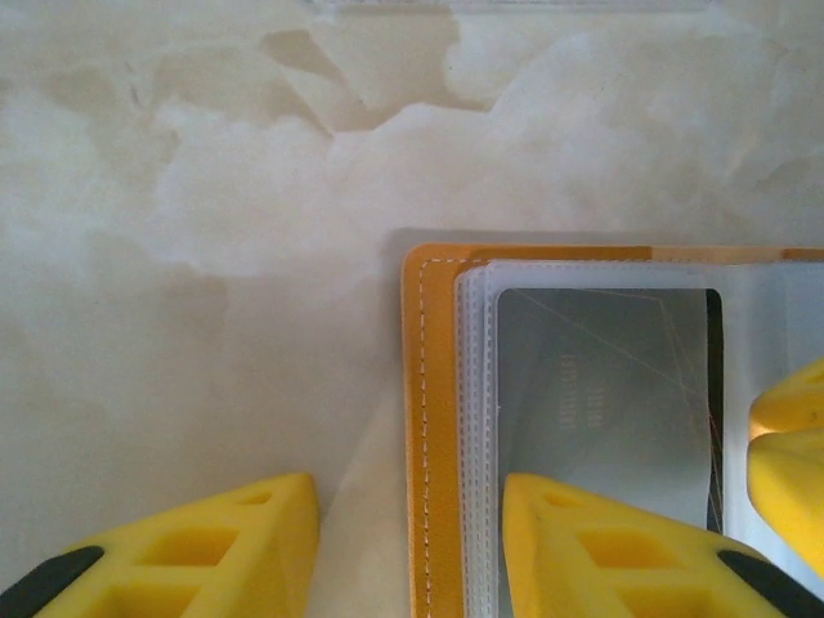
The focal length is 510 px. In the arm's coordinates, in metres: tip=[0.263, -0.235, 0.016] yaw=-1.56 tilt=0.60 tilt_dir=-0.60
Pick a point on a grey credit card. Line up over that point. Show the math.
Grey credit card: at (605, 386)
Where the gripper would land: (397, 489)
Gap right in the image: about 0.038 m
Gap up in the image: about 0.020 m
Image right, in the arm's axes = (cos(yaw), sin(yaw)) = (cos(-1.56), sin(-1.56)) = (0.011, -1.000)
Image up, in the arm's axes = (-sin(yaw), cos(yaw)) = (1.000, 0.011)
Move = gap right * image right + gap up * image up = 0.038 * (0.011, -1.000) + 0.020 * (1.000, 0.011) = (0.020, -0.038) m
Goal = tip + move = (0.263, -0.235) + (0.020, -0.038) = (0.283, -0.273) m
Distance to move = sqrt(0.020^2 + (-0.038)^2) = 0.043 m
Lined up to begin with (within 0.02 m)? 0.043 >= 0.02, so no
